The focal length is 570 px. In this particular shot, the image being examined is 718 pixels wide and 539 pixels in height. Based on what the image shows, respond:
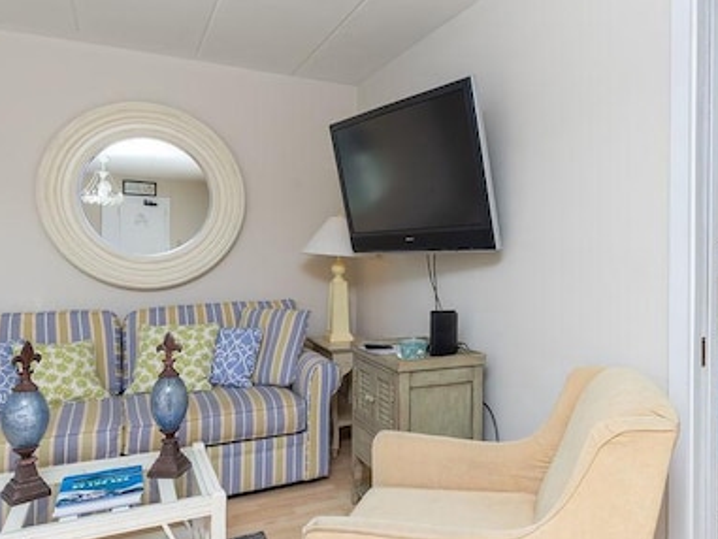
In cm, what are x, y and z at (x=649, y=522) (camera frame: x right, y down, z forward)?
(64, 56, 119)

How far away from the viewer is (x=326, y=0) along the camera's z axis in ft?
8.57

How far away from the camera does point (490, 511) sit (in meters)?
1.65

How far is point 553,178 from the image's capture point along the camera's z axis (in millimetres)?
2068

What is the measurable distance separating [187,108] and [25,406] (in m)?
2.23

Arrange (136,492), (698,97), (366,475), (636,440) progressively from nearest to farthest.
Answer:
(636,440) → (698,97) → (136,492) → (366,475)

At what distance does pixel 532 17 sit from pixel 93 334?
266 centimetres

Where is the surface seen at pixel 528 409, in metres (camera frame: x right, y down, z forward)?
(0.70, 0.58, 2.25)

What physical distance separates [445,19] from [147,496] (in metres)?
2.40

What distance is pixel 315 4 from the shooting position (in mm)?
2661

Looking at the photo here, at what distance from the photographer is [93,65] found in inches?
134

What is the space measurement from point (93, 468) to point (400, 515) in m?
1.19

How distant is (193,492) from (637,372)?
158 cm

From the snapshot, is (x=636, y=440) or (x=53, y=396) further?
(x=53, y=396)

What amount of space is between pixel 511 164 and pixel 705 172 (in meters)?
0.90

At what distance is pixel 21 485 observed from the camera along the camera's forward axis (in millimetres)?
1926

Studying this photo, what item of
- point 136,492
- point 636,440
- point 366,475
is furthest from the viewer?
point 366,475

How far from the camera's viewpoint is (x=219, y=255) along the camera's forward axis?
3.64 m

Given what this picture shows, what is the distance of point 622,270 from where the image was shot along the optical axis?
1.74 m

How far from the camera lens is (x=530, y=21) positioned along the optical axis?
2.16 meters

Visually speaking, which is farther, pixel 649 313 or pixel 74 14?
pixel 74 14

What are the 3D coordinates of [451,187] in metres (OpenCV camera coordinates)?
(0.40, -0.35, 2.37)

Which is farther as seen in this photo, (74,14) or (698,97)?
(74,14)
